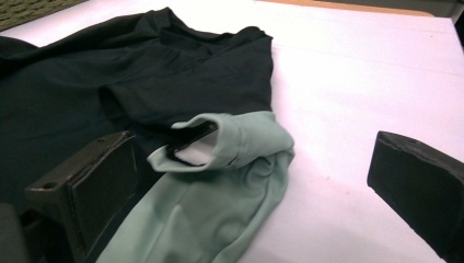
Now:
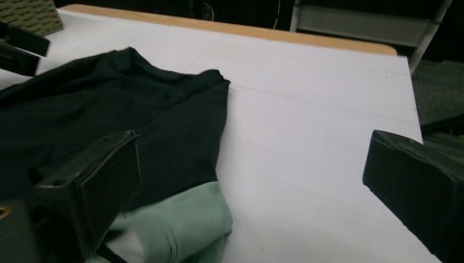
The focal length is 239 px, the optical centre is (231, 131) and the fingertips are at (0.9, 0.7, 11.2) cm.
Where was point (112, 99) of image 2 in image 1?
[157, 52]
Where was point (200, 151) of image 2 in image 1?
[253, 86]
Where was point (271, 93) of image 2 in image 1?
[313, 50]
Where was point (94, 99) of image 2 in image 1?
[141, 52]
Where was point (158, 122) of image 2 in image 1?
[207, 65]
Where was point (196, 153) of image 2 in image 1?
[249, 87]
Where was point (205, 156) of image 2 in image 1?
[258, 90]
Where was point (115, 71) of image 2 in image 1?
[155, 31]
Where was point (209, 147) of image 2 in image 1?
[261, 83]
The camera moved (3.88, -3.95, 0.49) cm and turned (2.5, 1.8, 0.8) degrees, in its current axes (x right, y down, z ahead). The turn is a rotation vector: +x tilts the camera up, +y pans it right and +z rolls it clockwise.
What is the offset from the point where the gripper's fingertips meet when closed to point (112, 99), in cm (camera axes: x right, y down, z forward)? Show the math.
Match in image 1: (157, 52)
Lens distortion: small
With the camera's turn undone = (157, 52) rotated by (-2.5, -1.8, -0.8) degrees = (149, 64)
Shift in x = 149 - 112 = 37 px
Pixels from centre = 149 - 231 = -82 px
Depth = (focal length * move right - pixels from centre * move ahead) / shift = (239 * 3.88 - (-82) * 0.49) / 37 = (927.32 - (-40.18)) / 37 = 967.5 / 37 = 26.1 cm
Right of the camera ~ -13.2 cm
Down from the camera ~ -3.5 cm
Offset = (right, down, depth) - fingertips = (-13.2, -3.5, 26.1) - (0.9, 0.7, 11.2) = (-14.1, -4.2, 14.9) cm
Between the fingers? no
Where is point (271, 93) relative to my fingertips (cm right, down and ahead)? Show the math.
Match in image 1: (313, 50)
Lens distortion: small
With the camera's turn undone = (313, 50) rotated by (-2.5, -1.8, -0.8) degrees = (303, 61)
Shift in x = 303 - 271 = 32 px
Pixels from centre = 303 - 231 = 72 px
Depth = (focal length * move right - pixels from centre * move ahead) / shift = (239 * 3.88 - 72 * 0.49) / 32 = (927.32 - 35.28) / 32 = 892.04 / 32 = 27.9 cm
Right of the camera = (x - centre x) * depth / focal length = (271 - 231) * 27.9 / 239 = 4.7 cm
Down from the camera = (y - centre y) * depth / focal length = (93 - 131) * 27.9 / 239 = -4.4 cm
Offset = (right, down, depth) - fingertips = (4.7, -4.4, 27.9) - (0.9, 0.7, 11.2) = (3.8, -5.1, 16.7) cm
Between the fingers? no
